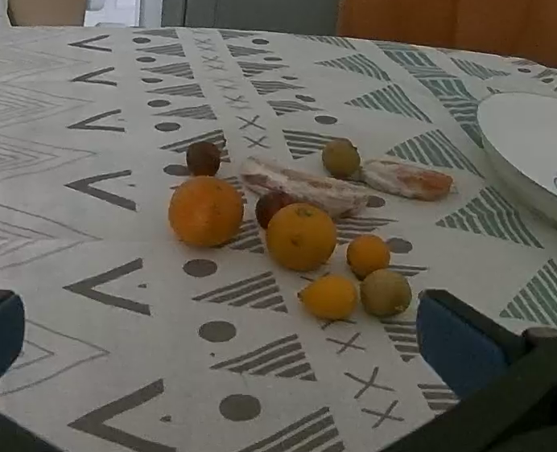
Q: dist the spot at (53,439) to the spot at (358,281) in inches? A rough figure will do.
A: 7
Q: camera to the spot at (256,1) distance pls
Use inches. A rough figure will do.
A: 69
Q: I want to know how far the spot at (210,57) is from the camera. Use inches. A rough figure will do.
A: 22
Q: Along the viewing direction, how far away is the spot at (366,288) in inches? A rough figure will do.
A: 12
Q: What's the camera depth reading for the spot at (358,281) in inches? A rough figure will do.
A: 13
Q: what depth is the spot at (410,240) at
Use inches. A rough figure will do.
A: 15
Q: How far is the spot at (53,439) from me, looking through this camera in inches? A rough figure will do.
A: 9
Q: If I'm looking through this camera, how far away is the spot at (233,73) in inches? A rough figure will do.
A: 21
